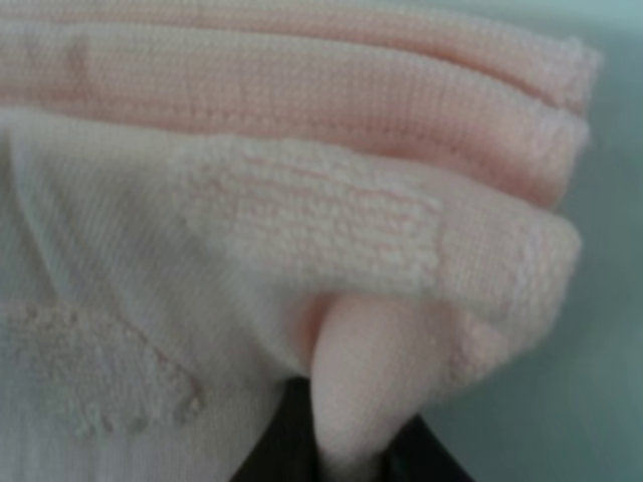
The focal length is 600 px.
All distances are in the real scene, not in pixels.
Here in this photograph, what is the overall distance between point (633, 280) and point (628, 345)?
0.012m

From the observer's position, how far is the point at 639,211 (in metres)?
0.093

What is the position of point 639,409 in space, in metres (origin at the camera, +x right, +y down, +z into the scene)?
(0.055, 0.028, 0.105)

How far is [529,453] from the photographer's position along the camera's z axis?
11.4 cm

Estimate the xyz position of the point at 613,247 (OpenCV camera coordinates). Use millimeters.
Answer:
(46, 0, 96)

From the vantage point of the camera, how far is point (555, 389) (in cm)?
10.8

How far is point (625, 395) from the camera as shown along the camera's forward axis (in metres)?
0.105

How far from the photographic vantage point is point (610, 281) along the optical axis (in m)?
0.098

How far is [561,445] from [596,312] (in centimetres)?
2.8

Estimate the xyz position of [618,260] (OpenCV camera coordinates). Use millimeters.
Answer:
(47, 2, 97)

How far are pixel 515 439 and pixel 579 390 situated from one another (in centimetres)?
1.5

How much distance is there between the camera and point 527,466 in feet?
0.376

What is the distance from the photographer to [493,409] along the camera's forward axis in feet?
0.367

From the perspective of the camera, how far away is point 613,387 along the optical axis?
105 mm

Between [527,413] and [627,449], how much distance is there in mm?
18

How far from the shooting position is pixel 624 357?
0.103 metres
